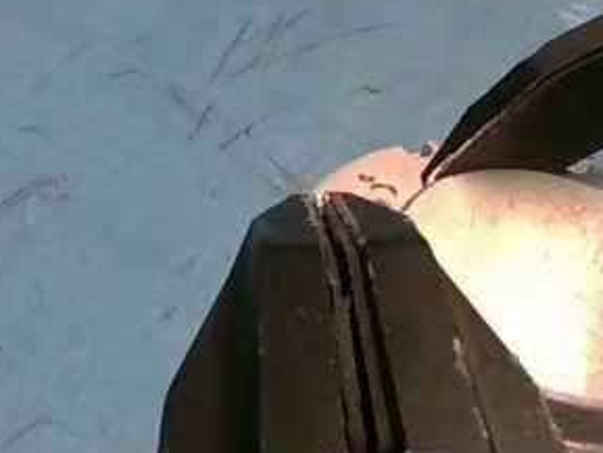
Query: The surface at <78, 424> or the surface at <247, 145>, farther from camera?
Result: the surface at <247, 145>
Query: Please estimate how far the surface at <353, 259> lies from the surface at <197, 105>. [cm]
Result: approximately 16.3 cm
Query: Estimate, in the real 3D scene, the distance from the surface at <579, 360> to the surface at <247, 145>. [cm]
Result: approximately 11.9 cm
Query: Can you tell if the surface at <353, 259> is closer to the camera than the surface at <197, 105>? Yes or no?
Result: yes
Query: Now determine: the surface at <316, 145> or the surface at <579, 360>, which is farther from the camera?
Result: the surface at <316, 145>
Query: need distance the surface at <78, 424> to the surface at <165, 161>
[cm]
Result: approximately 8.1 cm
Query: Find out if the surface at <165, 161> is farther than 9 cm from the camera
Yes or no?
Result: yes
